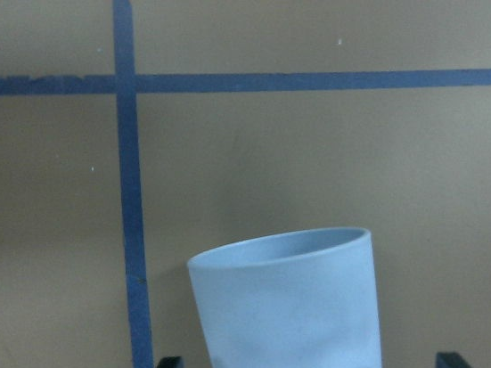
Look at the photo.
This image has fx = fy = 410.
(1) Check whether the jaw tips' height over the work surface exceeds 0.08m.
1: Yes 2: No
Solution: 2
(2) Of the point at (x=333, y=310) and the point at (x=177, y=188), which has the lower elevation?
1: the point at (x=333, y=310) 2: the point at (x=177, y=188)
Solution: 2
